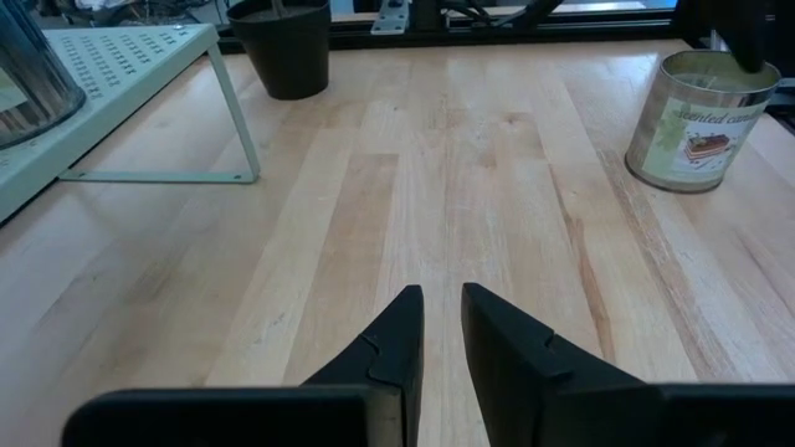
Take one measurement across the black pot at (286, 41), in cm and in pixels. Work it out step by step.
Actual span ≈ 9.7 cm
Edges: (245, 49), (328, 49)
Span in pixels = 328 - 245 = 83 px
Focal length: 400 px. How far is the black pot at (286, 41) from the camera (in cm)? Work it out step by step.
Depth = focal length × actual span / span in pixels = 400 × 9.7 / 83 = 46.7 cm
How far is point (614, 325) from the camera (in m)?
0.248
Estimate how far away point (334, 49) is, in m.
0.620
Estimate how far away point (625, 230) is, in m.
0.306
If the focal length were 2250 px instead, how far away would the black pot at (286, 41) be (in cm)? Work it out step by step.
Depth = focal length × actual span / span in pixels = 2250 × 9.7 / 83 = 263.0 cm
